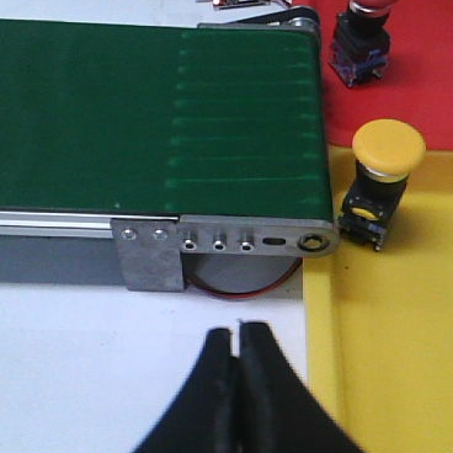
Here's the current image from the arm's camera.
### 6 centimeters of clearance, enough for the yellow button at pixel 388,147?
yes

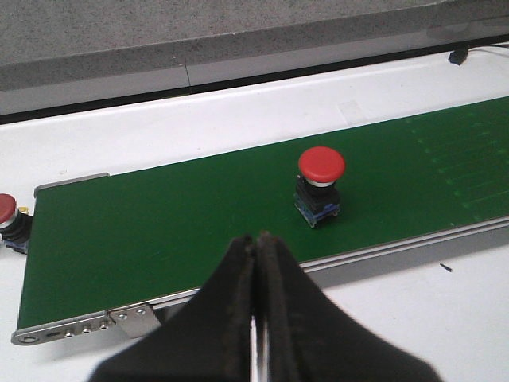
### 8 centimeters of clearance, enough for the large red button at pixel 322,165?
yes

